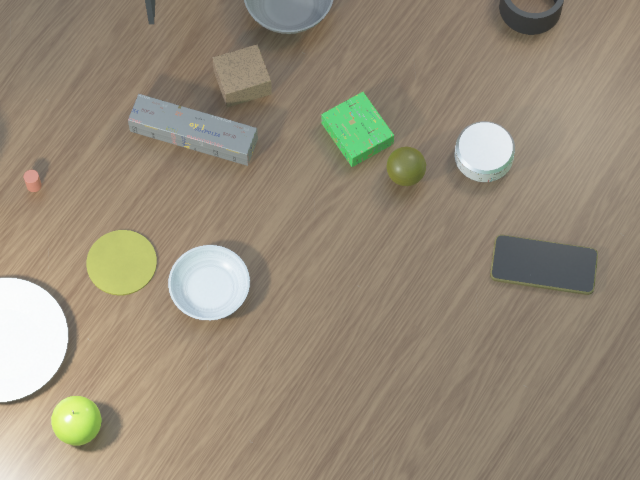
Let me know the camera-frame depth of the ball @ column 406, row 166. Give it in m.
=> 2.59 metres
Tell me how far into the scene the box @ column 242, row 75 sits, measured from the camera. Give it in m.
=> 2.66 metres
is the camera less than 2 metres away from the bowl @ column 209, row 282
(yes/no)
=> no
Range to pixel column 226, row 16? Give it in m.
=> 2.75 metres
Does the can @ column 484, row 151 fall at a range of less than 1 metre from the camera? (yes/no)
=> no
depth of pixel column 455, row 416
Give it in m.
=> 2.49 metres
